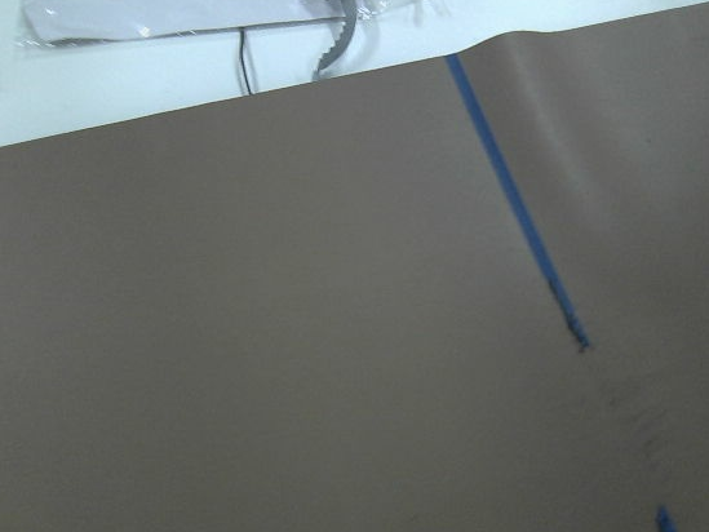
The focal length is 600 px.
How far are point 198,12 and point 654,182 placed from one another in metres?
0.464

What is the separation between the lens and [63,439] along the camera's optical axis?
36.3 cm

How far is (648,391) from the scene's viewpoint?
1.247 ft

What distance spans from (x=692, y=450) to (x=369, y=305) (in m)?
0.222

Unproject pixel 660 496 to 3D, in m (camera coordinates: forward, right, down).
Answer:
(0.355, 0.186, 0.140)

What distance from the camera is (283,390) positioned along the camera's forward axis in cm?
37.7

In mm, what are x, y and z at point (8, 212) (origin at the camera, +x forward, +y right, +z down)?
(420, -238, -37)

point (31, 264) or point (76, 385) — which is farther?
point (31, 264)

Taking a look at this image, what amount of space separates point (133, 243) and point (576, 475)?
0.324 metres

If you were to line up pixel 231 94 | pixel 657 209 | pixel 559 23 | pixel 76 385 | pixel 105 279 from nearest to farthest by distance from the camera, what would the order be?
pixel 76 385 < pixel 105 279 < pixel 657 209 < pixel 231 94 < pixel 559 23

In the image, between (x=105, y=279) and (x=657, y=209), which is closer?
(x=105, y=279)

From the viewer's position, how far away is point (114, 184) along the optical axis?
1.411 ft

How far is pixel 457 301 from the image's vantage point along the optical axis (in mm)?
401

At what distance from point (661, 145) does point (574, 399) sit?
8.45 inches

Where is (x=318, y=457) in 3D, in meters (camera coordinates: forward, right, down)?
(0.362, -0.022, 0.116)

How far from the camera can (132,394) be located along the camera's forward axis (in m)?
0.374

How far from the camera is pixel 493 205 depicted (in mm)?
430

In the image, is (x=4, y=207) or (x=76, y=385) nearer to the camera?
(x=76, y=385)

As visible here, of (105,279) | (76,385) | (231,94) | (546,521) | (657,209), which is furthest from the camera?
(231,94)

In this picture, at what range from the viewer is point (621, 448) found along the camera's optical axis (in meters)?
0.366

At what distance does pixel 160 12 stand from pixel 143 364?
1.322 feet

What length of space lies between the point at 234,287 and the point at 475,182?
18.7cm

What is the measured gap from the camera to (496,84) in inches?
18.48
